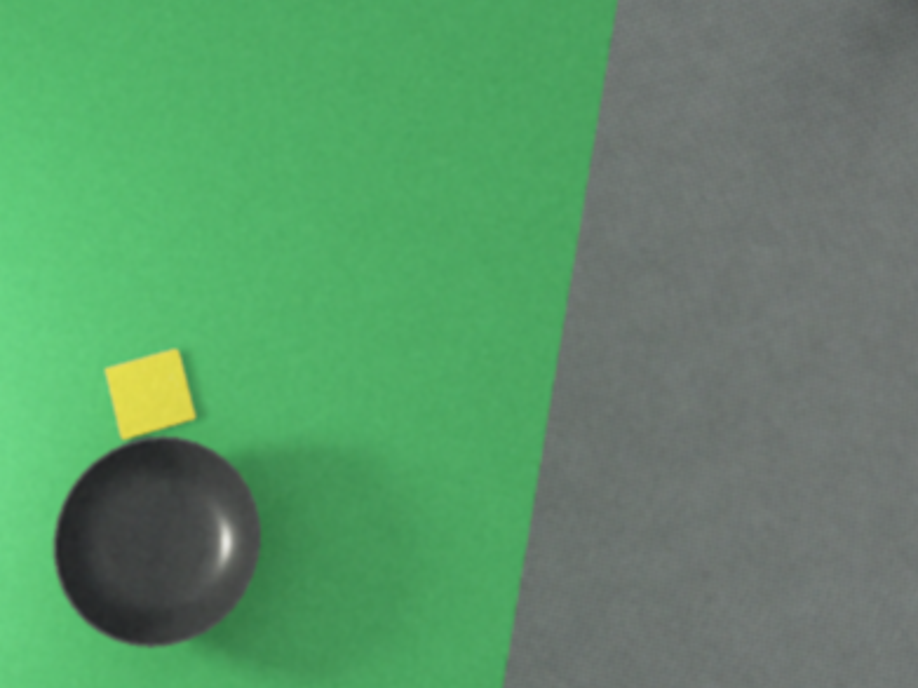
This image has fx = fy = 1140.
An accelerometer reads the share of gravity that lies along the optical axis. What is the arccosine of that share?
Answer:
16 deg
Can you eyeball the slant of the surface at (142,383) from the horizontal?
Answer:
0 deg
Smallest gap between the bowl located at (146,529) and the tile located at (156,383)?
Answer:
3.6 cm
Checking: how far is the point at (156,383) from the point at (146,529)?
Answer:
13.6 cm
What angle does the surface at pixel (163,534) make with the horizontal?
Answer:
0 deg
